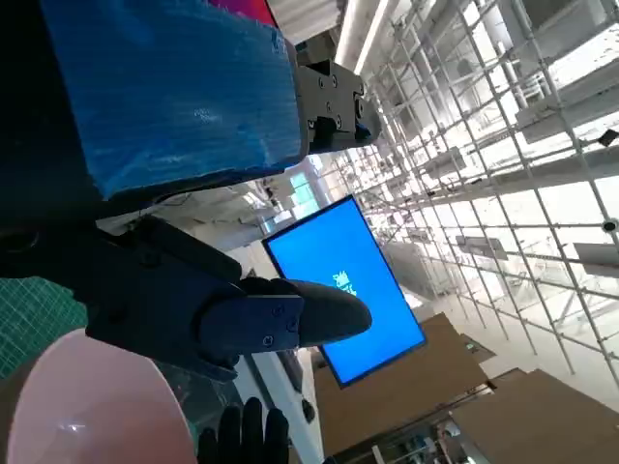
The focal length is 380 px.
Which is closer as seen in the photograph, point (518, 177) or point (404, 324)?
point (404, 324)

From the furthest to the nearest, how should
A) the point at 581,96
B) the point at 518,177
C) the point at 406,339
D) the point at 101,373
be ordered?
the point at 518,177
the point at 581,96
the point at 406,339
the point at 101,373

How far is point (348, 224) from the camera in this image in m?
1.289

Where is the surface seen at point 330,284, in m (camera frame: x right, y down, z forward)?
(0.074, 0.168, 1.273)

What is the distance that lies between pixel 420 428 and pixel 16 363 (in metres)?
3.416

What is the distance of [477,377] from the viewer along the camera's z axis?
132.10 inches

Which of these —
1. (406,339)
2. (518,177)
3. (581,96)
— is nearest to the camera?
(406,339)

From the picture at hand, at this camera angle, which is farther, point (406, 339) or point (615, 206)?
point (615, 206)

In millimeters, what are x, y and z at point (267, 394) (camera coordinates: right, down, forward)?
(-119, 469, 1105)

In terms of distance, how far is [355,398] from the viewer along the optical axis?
342.4cm

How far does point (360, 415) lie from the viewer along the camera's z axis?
3.288 meters

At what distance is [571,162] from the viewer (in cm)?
279.1

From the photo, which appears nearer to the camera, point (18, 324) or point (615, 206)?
point (18, 324)

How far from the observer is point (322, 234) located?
1283 mm

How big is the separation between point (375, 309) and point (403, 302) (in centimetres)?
9.9

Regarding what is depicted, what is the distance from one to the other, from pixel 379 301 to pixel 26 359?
1078mm

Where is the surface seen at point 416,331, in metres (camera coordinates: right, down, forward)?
(0.363, 0.325, 1.272)

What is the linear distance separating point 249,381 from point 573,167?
9.445 ft

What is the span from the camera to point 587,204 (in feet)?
9.753

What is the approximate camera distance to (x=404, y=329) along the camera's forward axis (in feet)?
4.171

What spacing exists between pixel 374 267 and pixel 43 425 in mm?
1099

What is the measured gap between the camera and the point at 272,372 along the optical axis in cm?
109.0

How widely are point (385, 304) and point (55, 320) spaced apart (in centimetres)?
104.6
